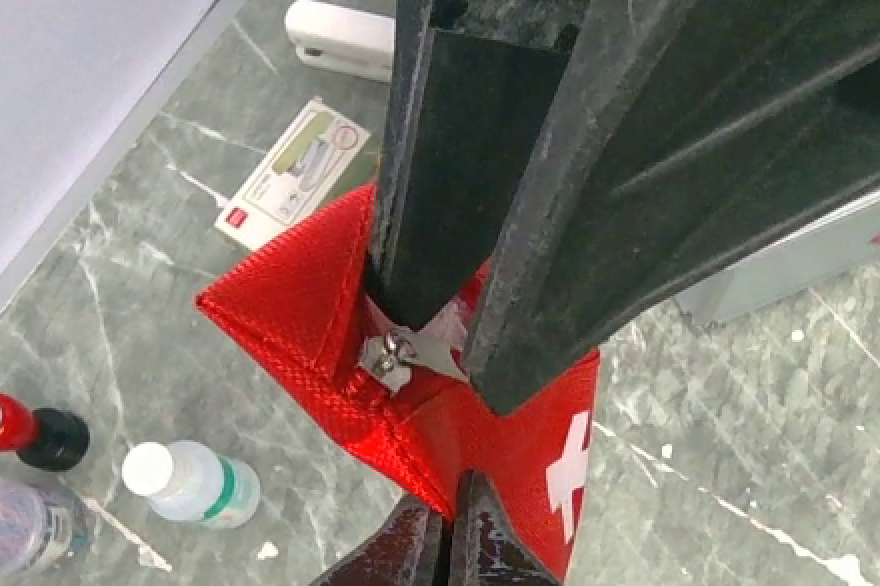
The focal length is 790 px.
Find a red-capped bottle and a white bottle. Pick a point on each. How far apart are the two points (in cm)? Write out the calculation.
Red-capped bottle: pixel (47, 437), depth ≈ 50.2 cm
White bottle: pixel (185, 481), depth ≈ 42.8 cm
Difference in the image plane ≈ 12.1 cm
Depth difference = 50.2 - 42.8 = 7.4 cm
Total distance = √(difference in the image plane² + depth difference²) = √(12.1² + 7.4²) = 14.2 cm
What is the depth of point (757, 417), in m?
0.49
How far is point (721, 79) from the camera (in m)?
0.11
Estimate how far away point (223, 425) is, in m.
0.52
